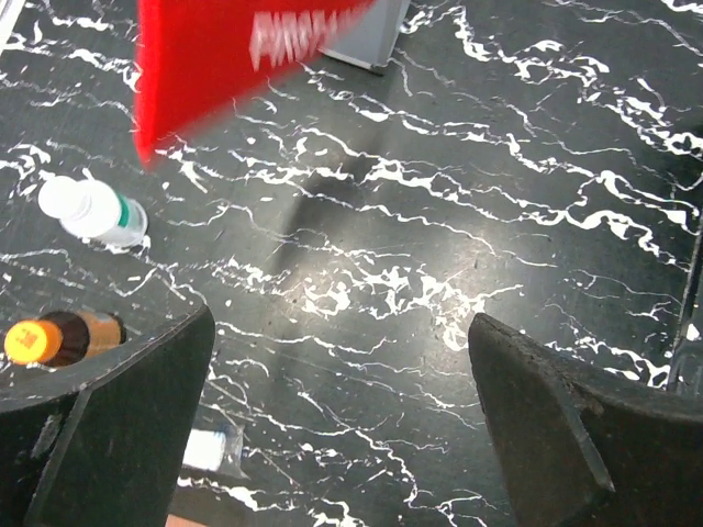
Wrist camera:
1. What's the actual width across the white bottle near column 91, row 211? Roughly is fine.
5 centimetres.
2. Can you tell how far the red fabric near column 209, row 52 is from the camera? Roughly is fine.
13 centimetres.
